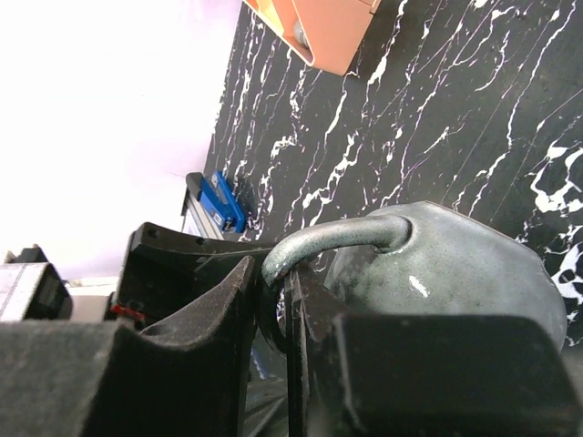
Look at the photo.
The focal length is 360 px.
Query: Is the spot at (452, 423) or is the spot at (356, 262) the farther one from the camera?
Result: spot at (356, 262)
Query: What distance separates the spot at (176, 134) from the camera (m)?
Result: 0.72
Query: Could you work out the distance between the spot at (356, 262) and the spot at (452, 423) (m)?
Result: 0.13
